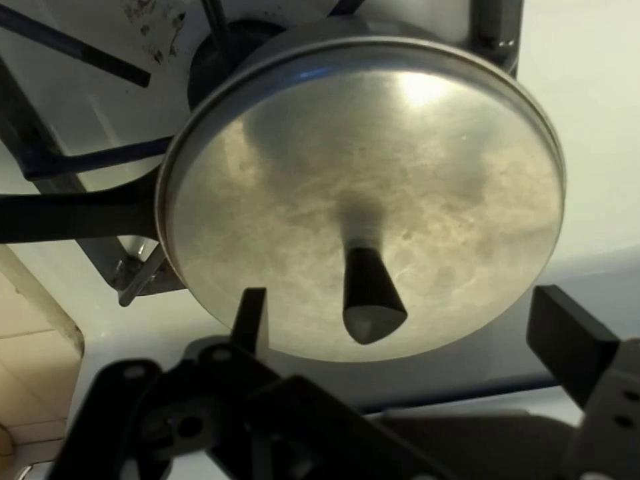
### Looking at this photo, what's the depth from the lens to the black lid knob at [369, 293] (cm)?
About 16.9 centimeters.

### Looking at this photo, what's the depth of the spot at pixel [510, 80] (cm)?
About 16.0 centimeters.

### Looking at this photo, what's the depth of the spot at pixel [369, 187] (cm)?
About 17.2 centimeters.

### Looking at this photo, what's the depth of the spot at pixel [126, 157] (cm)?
About 24.1 centimeters.

